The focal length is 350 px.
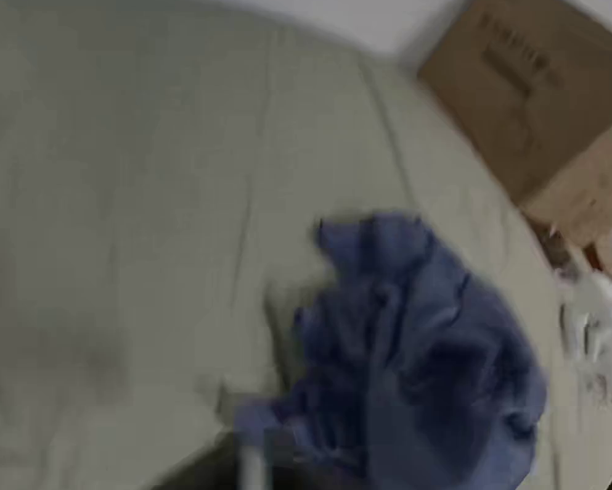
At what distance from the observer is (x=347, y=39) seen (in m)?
0.861

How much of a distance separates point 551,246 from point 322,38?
72.2cm

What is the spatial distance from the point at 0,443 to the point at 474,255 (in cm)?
53.7

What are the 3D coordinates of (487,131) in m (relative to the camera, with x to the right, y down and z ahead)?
(0.467, -0.296, 0.810)

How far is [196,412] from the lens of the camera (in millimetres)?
187

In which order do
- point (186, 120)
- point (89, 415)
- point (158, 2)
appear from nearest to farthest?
1. point (89, 415)
2. point (186, 120)
3. point (158, 2)

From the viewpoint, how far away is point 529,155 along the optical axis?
69.9cm

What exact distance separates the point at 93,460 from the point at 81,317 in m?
0.089

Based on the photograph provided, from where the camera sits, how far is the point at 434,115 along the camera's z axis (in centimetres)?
76.6

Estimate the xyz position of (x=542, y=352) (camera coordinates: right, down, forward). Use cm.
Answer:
(36.1, 14.5, 43.9)

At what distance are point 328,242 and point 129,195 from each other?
175mm

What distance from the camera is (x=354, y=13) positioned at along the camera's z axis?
0.865m

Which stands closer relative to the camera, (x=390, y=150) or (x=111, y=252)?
(x=111, y=252)

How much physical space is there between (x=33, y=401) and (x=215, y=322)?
5.10 inches

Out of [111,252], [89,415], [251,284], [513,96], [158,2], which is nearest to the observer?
[89,415]

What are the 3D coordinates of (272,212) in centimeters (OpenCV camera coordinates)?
(-3.0, -3.0, 31.7)

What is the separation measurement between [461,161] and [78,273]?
2.277 ft

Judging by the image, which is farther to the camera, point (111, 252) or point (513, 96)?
point (513, 96)

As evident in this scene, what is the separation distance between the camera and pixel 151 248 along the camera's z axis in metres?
0.238

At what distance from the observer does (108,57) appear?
362mm

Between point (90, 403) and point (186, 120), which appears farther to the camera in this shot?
point (186, 120)

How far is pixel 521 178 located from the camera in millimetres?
715

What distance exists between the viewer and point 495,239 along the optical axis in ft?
1.768
